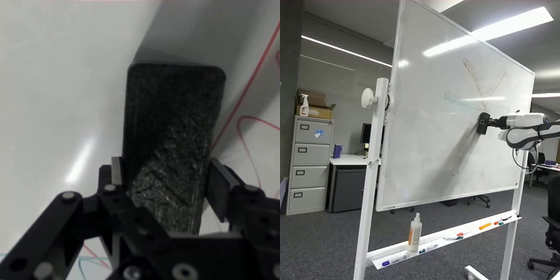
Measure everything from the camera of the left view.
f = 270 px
Q: Which is at less depth: the eraser-like block seen at (174, 103) or the glossy white board seen at (1, 97)?
A: eraser-like block
Q: How long would a straight line from the eraser-like block seen at (174, 103) to the spot at pixel (216, 137) be (millimeters)?
A: 58
Q: What is the depth value of the spot at pixel (28, 78) (millimeters)?
A: 172
